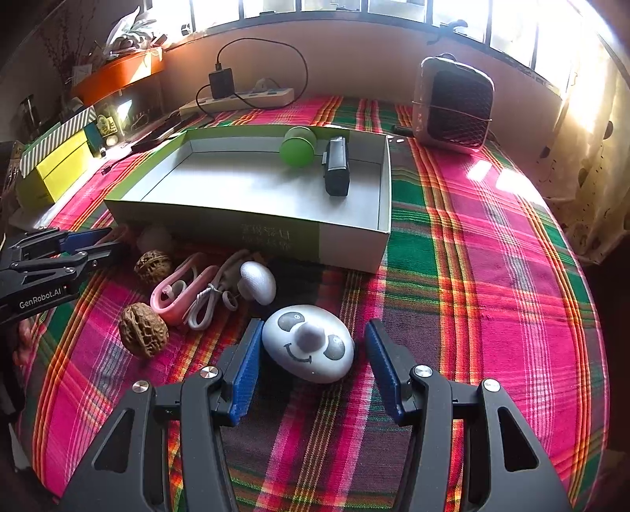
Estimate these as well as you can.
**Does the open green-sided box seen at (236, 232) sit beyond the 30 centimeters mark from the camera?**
Nope.

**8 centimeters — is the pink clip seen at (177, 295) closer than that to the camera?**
Nope.

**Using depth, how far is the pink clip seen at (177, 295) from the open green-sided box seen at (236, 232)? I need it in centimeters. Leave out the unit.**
5.5

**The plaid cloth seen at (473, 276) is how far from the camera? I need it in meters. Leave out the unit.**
0.147

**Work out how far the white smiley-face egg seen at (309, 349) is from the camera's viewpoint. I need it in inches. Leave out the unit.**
3.9

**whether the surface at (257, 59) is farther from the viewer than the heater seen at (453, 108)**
Yep.

